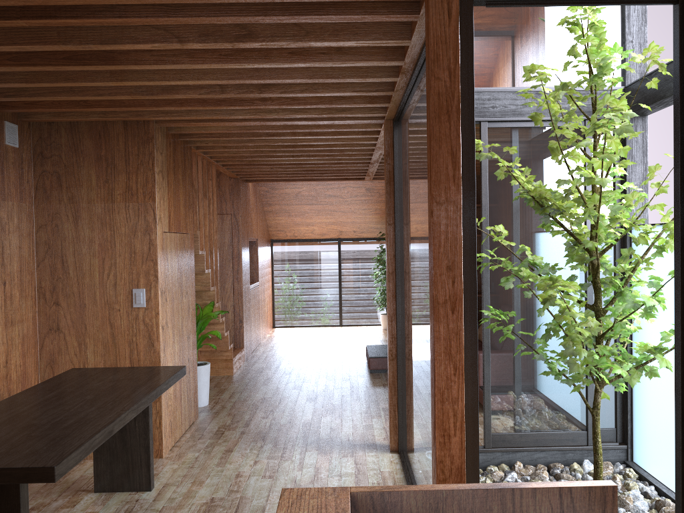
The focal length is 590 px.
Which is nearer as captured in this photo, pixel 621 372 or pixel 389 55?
pixel 389 55

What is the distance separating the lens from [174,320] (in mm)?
4402

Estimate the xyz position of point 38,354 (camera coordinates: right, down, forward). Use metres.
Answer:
(-2.14, 0.64, 4.04)

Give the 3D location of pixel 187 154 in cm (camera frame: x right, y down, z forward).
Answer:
(-135, -86, 486)

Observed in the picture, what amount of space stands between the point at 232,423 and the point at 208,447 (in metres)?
0.57

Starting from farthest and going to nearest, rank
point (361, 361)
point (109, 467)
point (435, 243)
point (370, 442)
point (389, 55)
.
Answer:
point (361, 361), point (370, 442), point (109, 467), point (389, 55), point (435, 243)

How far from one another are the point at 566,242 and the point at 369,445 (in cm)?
199

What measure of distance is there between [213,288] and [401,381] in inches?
96.0

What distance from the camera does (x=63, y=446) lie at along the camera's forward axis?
2.20 m

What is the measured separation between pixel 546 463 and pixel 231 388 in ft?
10.5

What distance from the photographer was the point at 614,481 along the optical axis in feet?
12.3

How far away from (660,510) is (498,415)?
3.65 ft

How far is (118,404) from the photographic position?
278 cm

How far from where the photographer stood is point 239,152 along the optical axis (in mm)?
5453

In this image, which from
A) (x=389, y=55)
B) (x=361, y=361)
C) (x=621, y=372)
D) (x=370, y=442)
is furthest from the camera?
(x=361, y=361)

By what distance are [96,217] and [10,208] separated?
0.51 metres

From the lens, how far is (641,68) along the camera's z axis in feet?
13.3

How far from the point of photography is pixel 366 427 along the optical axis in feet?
15.4

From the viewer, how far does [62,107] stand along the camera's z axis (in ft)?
11.7

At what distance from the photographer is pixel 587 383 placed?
312 centimetres

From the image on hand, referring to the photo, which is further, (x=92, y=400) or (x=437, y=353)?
(x=92, y=400)

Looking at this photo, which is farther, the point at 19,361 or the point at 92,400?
the point at 19,361

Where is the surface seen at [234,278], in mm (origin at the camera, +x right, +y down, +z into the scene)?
(-1459, 237, 7393)
